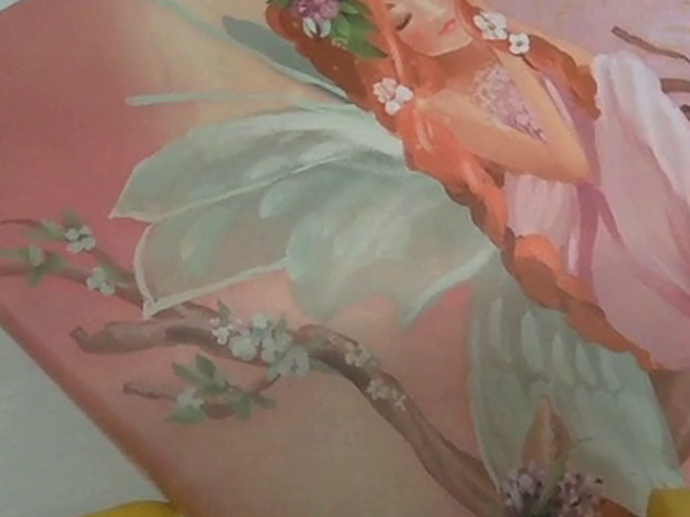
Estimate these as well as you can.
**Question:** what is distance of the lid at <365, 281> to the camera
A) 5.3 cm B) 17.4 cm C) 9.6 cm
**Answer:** C

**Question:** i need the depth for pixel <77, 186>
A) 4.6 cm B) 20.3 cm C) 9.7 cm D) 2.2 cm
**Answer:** C

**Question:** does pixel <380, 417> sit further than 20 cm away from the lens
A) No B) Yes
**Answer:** A

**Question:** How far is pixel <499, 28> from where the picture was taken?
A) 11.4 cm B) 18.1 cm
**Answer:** A

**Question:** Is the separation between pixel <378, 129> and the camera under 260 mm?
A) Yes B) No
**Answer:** A

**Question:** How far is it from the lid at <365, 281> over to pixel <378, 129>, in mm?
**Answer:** 23 mm

